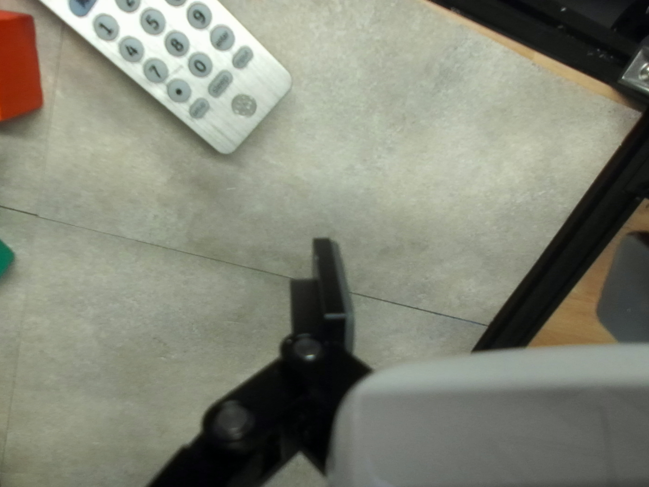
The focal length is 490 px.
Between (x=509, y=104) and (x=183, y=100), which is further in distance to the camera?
(x=509, y=104)

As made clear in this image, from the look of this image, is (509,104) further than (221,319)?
No

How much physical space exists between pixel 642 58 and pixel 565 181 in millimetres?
71

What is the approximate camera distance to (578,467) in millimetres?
65

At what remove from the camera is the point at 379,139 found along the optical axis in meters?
0.258

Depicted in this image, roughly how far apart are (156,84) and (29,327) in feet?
0.582

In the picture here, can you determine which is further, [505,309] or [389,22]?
[505,309]

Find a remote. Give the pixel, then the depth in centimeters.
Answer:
(184, 54), 20.2 centimeters

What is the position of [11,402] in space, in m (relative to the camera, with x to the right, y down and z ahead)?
(-0.209, 0.106, 0.312)

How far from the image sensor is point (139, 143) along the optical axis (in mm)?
238

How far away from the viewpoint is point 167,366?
0.317m

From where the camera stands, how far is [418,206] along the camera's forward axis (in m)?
0.284

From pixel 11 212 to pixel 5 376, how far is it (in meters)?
0.122

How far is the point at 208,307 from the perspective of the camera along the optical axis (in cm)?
29.7

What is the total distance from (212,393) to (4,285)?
150mm

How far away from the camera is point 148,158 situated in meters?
0.242

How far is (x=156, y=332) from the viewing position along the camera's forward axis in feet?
0.987

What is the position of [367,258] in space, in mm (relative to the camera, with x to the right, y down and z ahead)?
(26, 9, 298)
